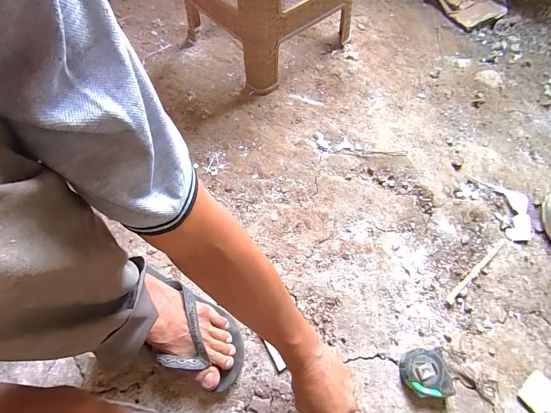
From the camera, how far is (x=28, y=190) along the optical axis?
13.9cm

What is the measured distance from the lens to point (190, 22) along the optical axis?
0.826 m

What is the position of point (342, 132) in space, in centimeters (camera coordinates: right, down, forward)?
(16.8, -18.4, 71.5)

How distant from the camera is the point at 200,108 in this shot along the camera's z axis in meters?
0.741

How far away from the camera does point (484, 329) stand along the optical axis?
0.532 metres

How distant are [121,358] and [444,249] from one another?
0.604 meters

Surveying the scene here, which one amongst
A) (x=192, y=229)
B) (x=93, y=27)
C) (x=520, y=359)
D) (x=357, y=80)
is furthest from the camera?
(x=357, y=80)

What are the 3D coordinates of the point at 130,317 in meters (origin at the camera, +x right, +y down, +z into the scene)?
(-0.156, 0.120, 0.311)

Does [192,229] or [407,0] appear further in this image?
[407,0]

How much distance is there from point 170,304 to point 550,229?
0.771 metres

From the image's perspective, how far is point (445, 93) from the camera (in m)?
0.814

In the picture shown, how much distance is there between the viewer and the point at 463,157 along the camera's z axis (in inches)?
27.40

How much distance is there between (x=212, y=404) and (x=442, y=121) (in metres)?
0.832

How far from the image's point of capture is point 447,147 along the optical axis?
0.713m

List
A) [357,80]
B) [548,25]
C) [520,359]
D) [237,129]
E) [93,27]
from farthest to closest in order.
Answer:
1. [548,25]
2. [357,80]
3. [237,129]
4. [520,359]
5. [93,27]

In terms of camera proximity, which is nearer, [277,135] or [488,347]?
[488,347]

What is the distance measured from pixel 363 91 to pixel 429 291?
1.747 ft

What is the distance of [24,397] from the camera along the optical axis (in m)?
0.299

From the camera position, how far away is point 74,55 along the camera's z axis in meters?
0.140

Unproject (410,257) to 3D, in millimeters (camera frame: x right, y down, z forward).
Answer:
(280, 107, 596)

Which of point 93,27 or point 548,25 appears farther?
point 548,25

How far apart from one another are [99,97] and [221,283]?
198 millimetres

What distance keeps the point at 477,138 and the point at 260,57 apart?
0.591m
